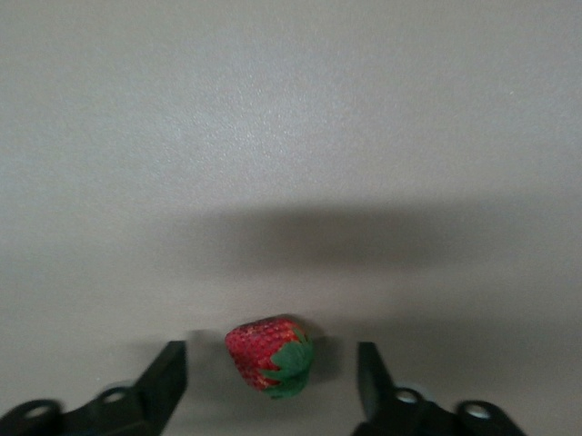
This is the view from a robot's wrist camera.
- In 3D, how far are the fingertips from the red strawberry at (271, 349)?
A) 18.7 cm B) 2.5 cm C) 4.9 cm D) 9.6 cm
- B) 2.5 cm
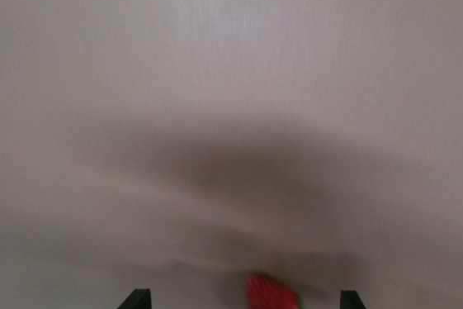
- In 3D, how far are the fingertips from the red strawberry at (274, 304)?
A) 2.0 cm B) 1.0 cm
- A) 2.0 cm
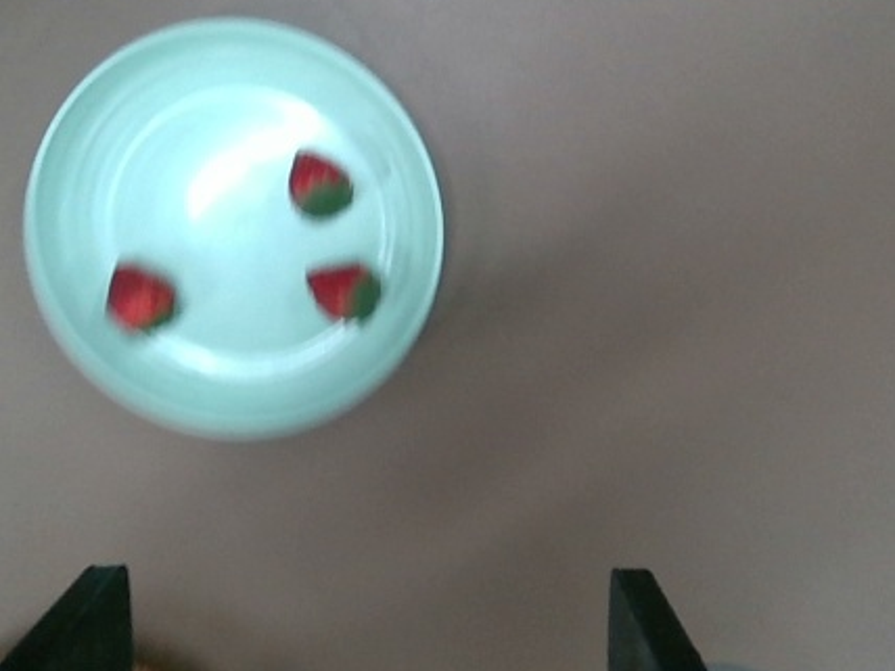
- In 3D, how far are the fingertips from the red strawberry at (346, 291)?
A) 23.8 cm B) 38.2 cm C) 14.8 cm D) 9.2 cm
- A) 23.8 cm
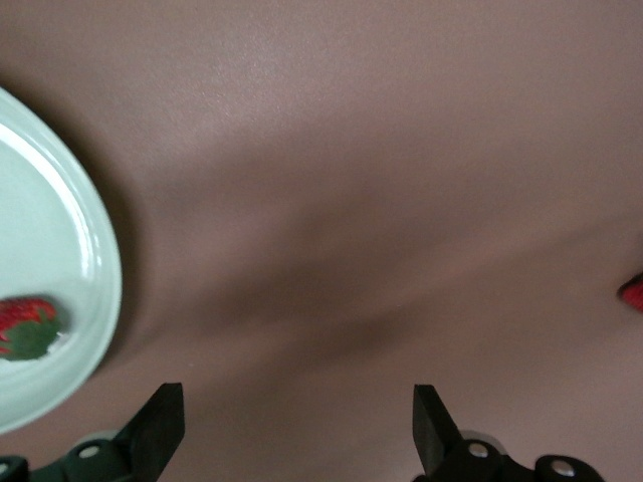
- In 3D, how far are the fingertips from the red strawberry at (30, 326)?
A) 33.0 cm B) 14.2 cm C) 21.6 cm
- B) 14.2 cm
